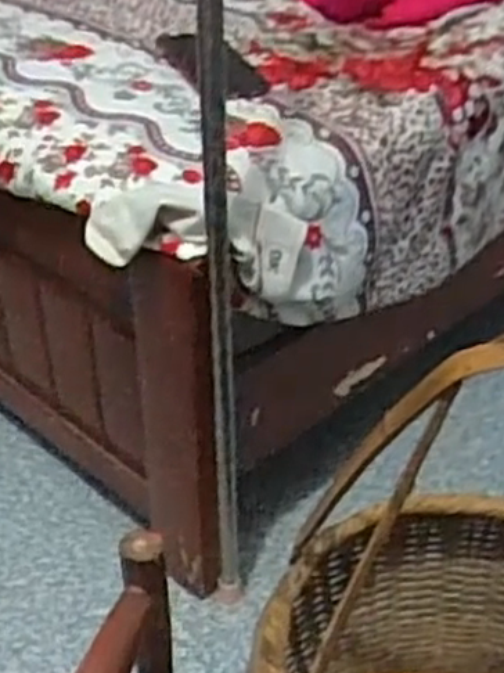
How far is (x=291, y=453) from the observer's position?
4.093ft

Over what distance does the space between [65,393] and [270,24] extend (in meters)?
0.516

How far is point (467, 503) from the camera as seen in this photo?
2.849 feet

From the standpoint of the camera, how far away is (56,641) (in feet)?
3.603

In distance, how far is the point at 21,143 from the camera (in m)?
1.009

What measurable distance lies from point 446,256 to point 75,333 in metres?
0.457

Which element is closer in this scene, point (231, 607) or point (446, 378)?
point (446, 378)

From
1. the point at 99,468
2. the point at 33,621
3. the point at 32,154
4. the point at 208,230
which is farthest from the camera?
the point at 99,468

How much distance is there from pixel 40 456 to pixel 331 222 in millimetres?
583

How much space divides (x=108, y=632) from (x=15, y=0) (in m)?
0.914

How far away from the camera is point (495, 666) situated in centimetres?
96.8

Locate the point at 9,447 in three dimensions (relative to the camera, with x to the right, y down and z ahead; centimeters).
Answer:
(-35.3, 16.1, 137.6)

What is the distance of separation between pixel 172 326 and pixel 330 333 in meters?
0.221

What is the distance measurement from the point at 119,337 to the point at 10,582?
0.373 m

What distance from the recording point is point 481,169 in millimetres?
1208

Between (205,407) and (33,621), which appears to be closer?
(205,407)

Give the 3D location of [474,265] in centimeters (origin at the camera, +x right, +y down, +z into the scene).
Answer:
(27.9, -8.4, 127.8)

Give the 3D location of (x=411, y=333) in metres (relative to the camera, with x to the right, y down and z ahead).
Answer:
(0.198, 0.000, 1.240)

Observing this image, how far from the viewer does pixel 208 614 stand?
111.9cm

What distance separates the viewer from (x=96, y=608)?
114.0cm

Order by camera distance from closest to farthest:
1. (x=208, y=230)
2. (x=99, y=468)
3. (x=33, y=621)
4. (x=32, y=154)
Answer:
(x=208, y=230)
(x=32, y=154)
(x=33, y=621)
(x=99, y=468)

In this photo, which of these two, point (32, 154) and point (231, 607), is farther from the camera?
point (231, 607)

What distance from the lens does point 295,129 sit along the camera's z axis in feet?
3.396
